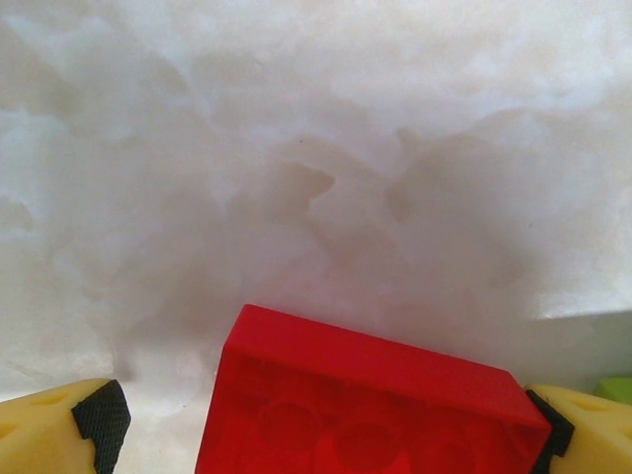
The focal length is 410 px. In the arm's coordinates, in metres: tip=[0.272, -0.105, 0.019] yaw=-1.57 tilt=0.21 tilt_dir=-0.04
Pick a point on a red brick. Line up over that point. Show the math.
Red brick: at (364, 417)
Where the gripper would land: (319, 403)
Offset right in the picture ≈ 0.009 m
Offset up in the picture ≈ 0.006 m (measured in the arm's xy plane; from this camera angle, the point appears below the landing spot)
Picture right, in the arm's axes = (cos(yaw), sin(yaw)) = (cos(-1.57), sin(-1.57)) = (0.001, -1.000)
Picture up, in the arm's axes = (-sin(yaw), cos(yaw)) = (1.000, 0.001)
Move = offset right × picture right + offset up × picture up = 0.009 × (0.001, -1.000) + 0.006 × (1.000, 0.001) = (0.006, -0.009) m
New position = tip + move = (0.272, -0.105) + (0.006, -0.009) = (0.278, -0.114) m
Distance to move = √(0.006² + (-0.009)²) = 0.011 m
Lined up to begin with (within 0.02 m)? 0.011 < 0.02, so yes
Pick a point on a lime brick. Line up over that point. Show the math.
Lime brick: at (627, 390)
Where the gripper would land: (319, 403)
Offset right in the picture ≈ 0.071 m
Offset up in the picture ≈ 0.003 m
Picture right, in the arm's axes = (cos(yaw), sin(yaw)) = (cos(-1.57), sin(-1.57)) = (0.001, -1.000)
Picture up, in the arm's axes = (-sin(yaw), cos(yaw)) = (1.000, 0.001)
Move = offset right × picture right + offset up × picture up = 0.071 × (0.001, -1.000) + 0.003 × (1.000, 0.001) = (0.003, -0.071) m
New position = tip + move = (0.272, -0.105) + (0.003, -0.071) = (0.275, -0.176) m
Distance to move = √(0.003² + (-0.071)²) = 0.071 m
Lined up to begin with (within 0.02 m)? 0.071 ≥ 0.02, so no
